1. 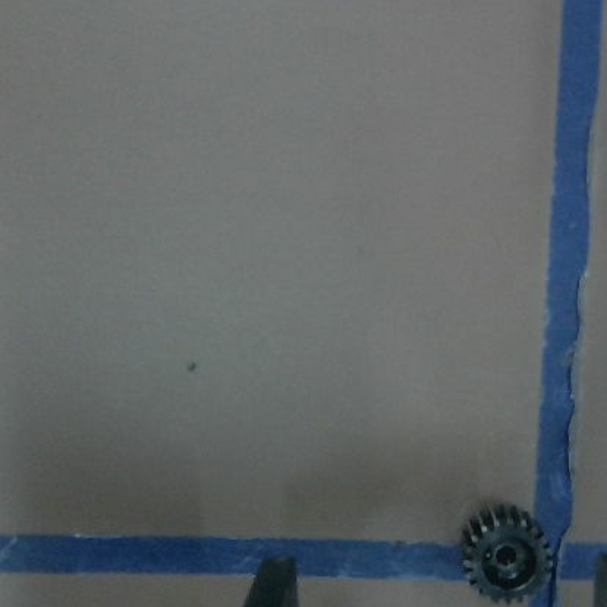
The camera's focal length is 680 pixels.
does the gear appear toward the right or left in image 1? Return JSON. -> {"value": "right"}
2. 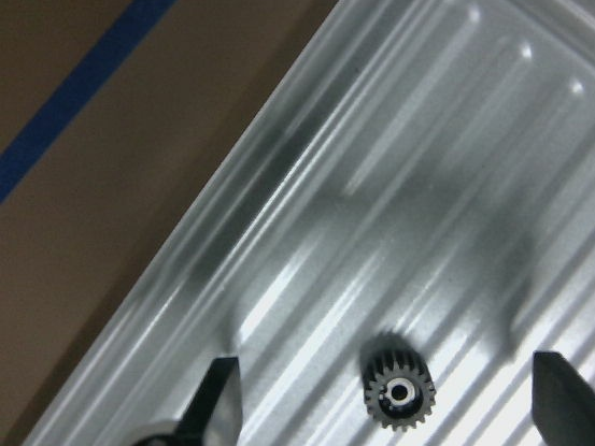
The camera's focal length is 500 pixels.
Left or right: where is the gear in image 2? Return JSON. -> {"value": "right"}
